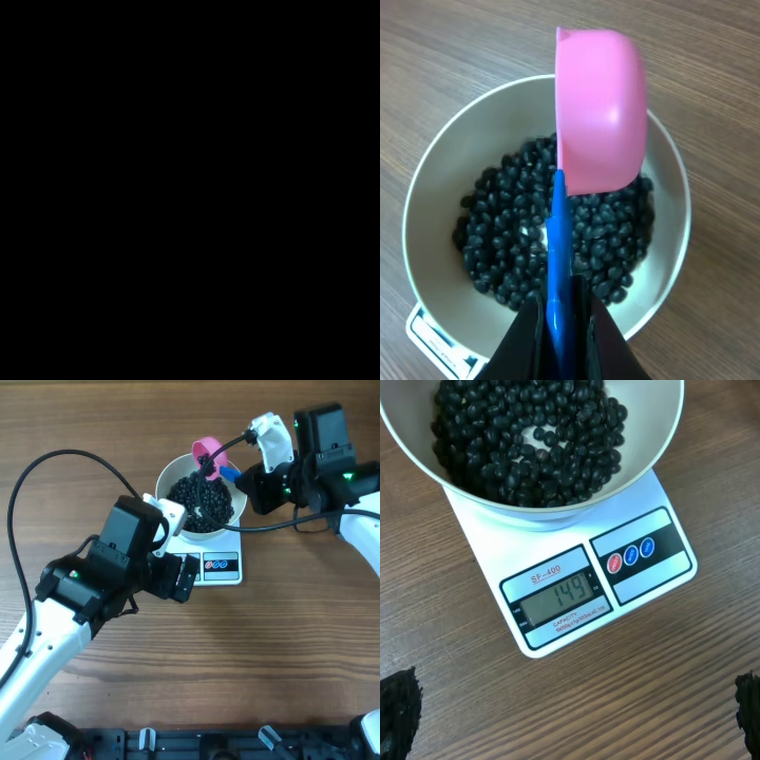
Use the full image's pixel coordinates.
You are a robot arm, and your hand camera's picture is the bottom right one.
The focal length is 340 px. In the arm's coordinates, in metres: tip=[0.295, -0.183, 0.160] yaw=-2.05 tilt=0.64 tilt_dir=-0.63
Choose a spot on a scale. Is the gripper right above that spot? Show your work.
Scale: pixel (490, 539)
Where the gripper would land: (560, 652)
Error right in the picture ≈ -0.054 m
Error up in the picture ≈ 0.081 m
Picture right, in the arm's axes = (cos(yaw), sin(yaw)) = (cos(-2.05), sin(-2.05)) = (-0.461, -0.887)
Picture up, in the arm's axes = (-sin(yaw), cos(yaw)) = (0.887, -0.461)
Move = error right × picture right + error up × picture up = -0.054 × (-0.461, -0.887) + 0.081 × (0.887, -0.461) = (0.097, 0.011) m
Target = tip + move = (0.295, -0.183) + (0.097, 0.011) = (0.392, -0.172) m
Distance to move = √(0.097² + 0.011²) = 0.098 m
Lined up (within 0.02 m)? 0.098 ≥ 0.02, so no
